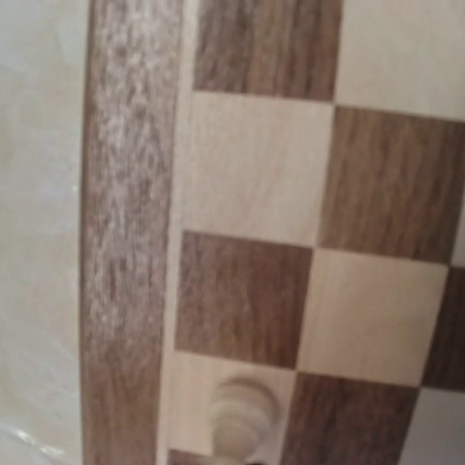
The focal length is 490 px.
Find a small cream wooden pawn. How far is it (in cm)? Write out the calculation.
Position in the image: (244, 407)
Endpoints: (210, 421), (275, 423)
Span in pixels = sqrt((275 - 210)^2 + (423 - 421)^2) = 65 px
Physical span: about 1.6 cm
Depth = focal length * physical span / span in pixels = 490 * 1.6 / 65 = 12.1 cm
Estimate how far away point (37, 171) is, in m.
0.141
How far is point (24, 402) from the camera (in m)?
0.165
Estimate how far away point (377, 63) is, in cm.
9.3
